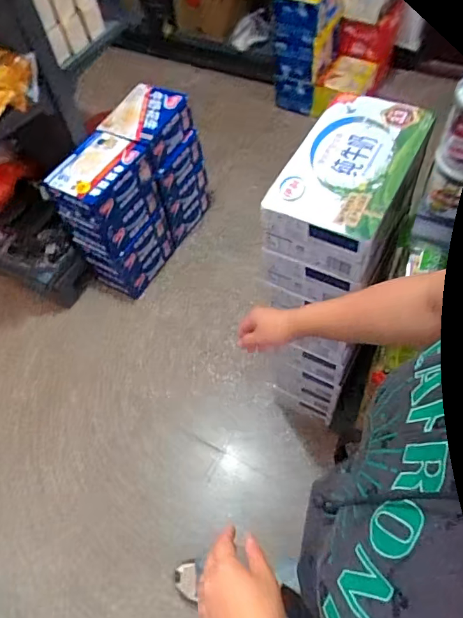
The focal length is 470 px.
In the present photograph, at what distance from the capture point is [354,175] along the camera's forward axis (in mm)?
814

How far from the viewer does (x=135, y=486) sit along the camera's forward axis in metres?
1.463

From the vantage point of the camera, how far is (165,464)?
1516mm

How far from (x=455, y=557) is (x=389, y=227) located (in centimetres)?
58.5

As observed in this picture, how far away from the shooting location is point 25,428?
1529 millimetres

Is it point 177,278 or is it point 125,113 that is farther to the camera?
point 177,278

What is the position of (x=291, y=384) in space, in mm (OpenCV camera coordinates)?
(175, 222, 1387)

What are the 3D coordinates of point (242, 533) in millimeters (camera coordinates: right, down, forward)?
(31, 628, 1321)

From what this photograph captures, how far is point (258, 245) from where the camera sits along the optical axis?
6.498 ft

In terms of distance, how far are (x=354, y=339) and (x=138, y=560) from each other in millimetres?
1034

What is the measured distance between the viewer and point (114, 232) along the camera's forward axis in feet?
5.051

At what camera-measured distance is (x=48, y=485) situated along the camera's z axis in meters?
1.489

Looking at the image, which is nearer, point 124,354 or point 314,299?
point 314,299

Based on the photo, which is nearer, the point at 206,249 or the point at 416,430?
the point at 416,430

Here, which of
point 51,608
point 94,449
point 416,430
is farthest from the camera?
point 94,449

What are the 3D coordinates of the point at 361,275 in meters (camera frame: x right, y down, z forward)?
(0.222, -0.057, 0.803)

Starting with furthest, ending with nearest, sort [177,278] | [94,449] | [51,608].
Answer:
[177,278], [94,449], [51,608]

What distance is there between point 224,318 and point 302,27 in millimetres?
1490

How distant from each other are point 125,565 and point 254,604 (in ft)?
3.378

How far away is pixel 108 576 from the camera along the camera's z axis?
1.279 m

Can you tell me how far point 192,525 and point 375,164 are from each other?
1.112 m

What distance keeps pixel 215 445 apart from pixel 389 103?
3.423 ft

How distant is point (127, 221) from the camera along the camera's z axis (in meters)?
1.562
